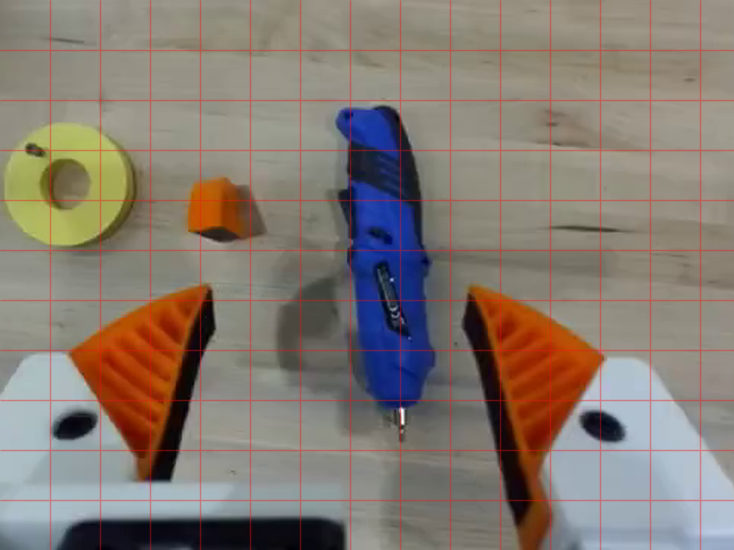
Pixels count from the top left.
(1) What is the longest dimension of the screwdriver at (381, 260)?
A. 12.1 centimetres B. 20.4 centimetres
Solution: B. 20.4 centimetres
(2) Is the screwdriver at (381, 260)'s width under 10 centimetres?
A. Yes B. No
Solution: A. Yes
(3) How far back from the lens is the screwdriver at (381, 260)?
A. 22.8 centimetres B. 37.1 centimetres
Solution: B. 37.1 centimetres
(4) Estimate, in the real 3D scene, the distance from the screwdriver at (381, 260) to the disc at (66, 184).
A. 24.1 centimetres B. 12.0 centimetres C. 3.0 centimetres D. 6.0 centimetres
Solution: A. 24.1 centimetres
